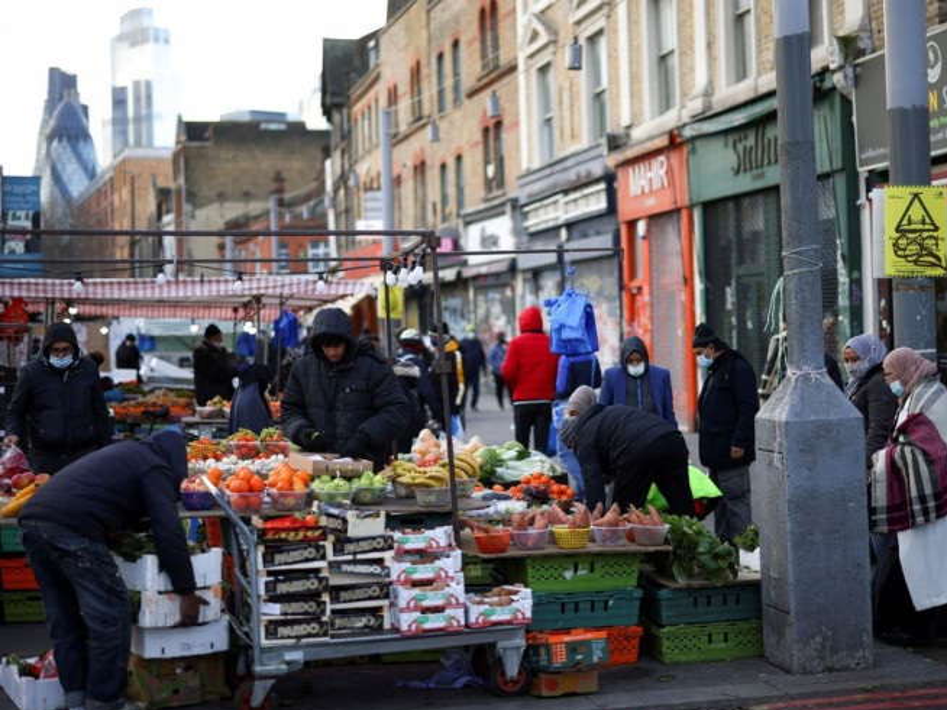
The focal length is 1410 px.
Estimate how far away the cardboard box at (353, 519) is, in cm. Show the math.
Edge pixels: (323, 519), (386, 525)
Actual size ≈ 36.2 cm
Size in pixels = √((386 − 323)² + (525 − 519)²) = 63 px
Depth = focal length × actual size ÷ size in pixels = 1410 × 36.2 ÷ 63 = 810.2 cm
